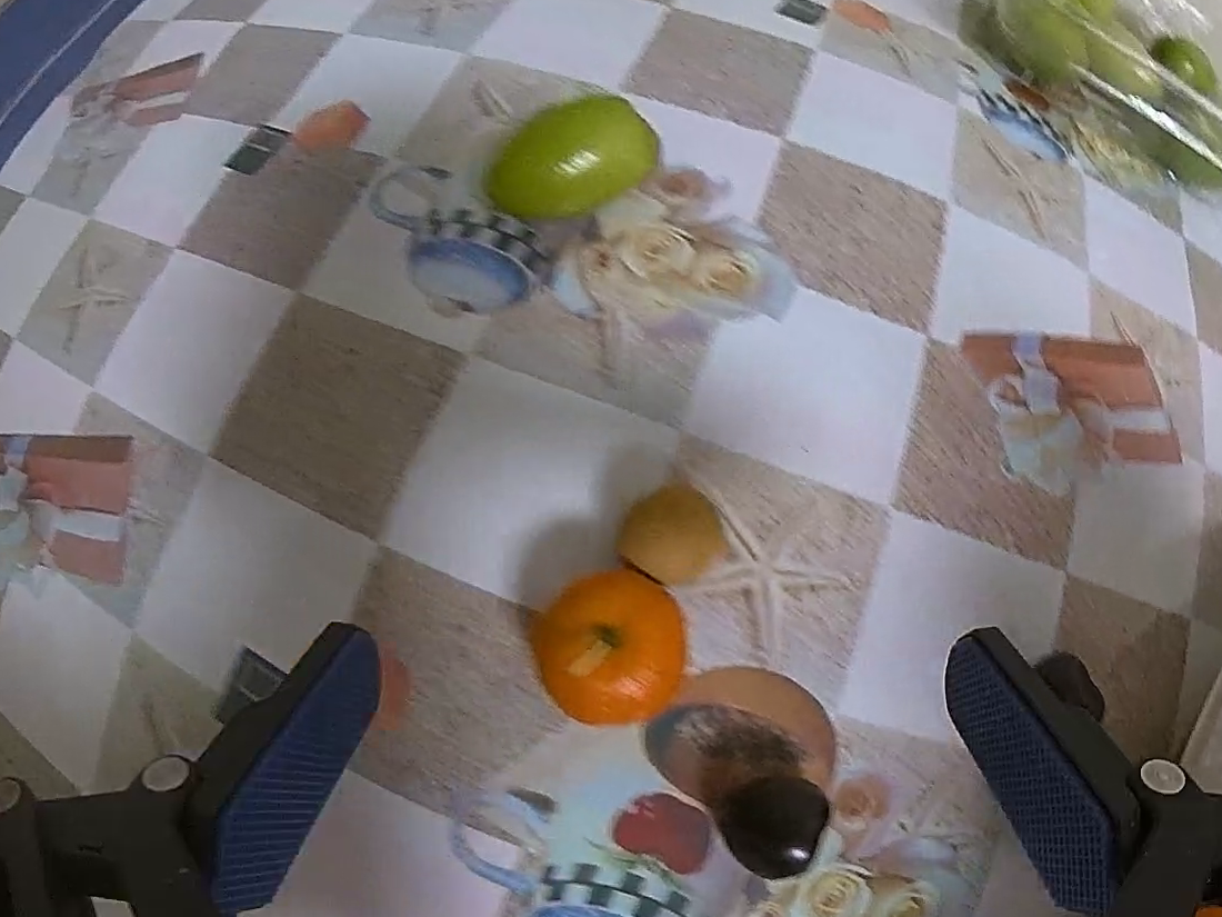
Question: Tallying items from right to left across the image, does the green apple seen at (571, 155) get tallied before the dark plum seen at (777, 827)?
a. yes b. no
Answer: b. no

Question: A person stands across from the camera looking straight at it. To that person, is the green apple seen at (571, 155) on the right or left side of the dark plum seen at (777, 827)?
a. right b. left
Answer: a. right

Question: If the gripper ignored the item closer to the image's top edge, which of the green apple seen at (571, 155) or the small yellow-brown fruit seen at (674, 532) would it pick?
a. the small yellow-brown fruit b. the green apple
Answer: a. the small yellow-brown fruit

